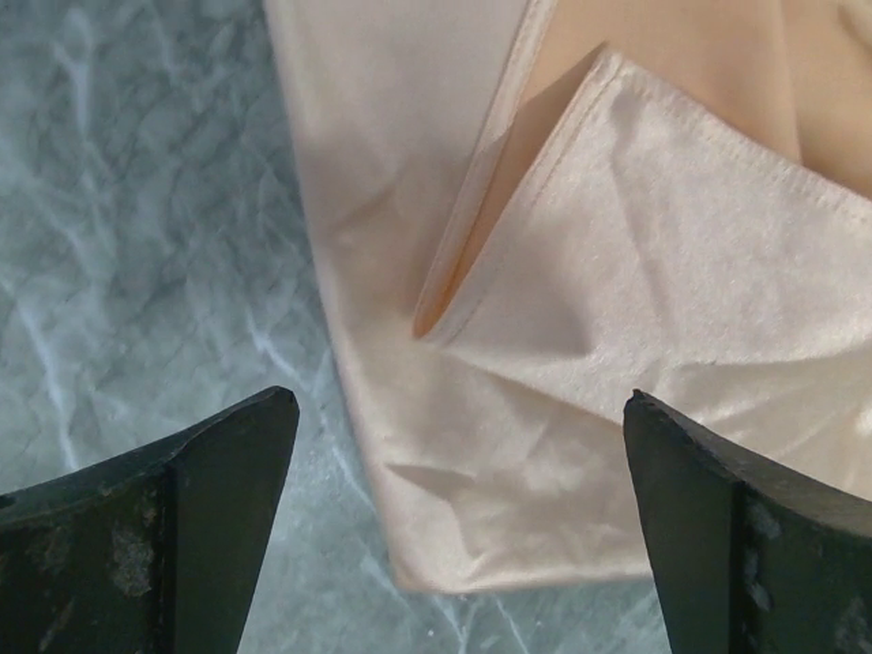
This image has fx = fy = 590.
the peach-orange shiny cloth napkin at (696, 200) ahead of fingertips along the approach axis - 63 millimeters
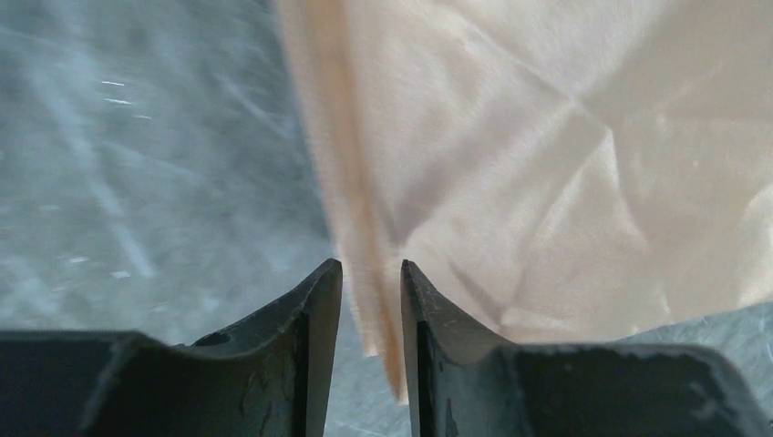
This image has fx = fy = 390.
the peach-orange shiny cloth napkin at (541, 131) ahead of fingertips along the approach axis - 39 millimeters
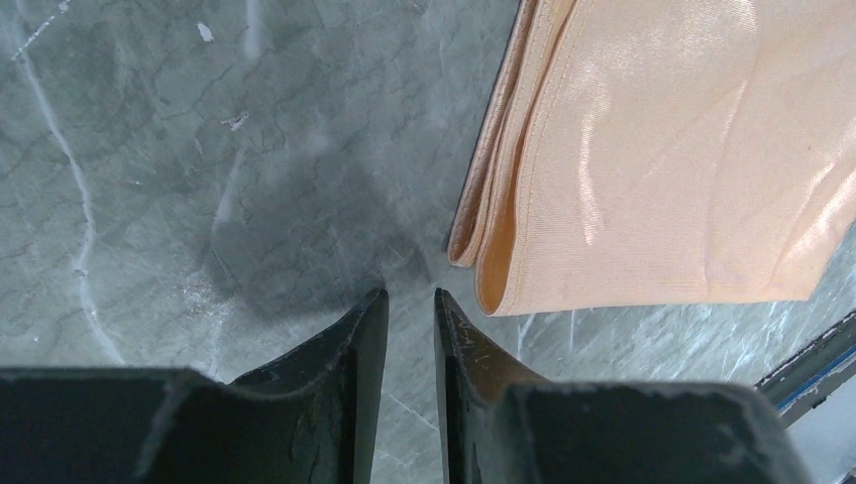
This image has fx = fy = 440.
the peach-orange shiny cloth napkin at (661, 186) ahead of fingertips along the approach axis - 52 millimeters
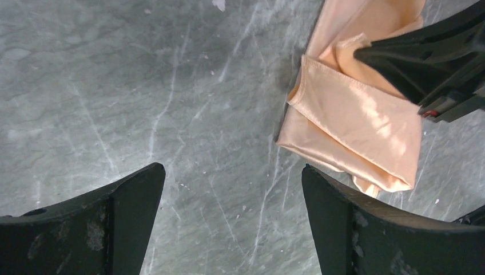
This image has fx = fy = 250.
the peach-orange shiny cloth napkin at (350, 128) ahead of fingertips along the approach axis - 109 millimeters
